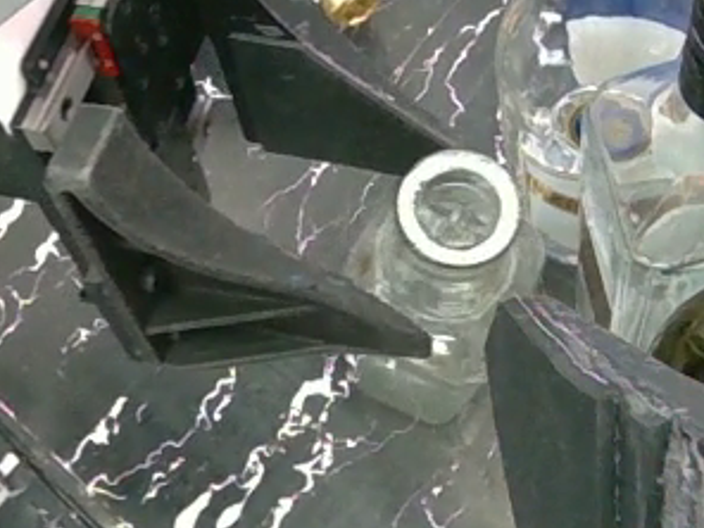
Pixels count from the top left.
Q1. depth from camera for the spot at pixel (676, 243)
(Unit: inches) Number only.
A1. 11.8

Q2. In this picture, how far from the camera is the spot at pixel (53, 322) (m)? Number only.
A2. 0.536

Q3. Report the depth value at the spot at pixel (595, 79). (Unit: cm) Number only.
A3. 36.2

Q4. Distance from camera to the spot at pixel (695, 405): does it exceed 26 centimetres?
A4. no

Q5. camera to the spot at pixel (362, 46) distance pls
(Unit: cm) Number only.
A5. 56.5

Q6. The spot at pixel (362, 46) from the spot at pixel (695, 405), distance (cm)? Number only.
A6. 48.1

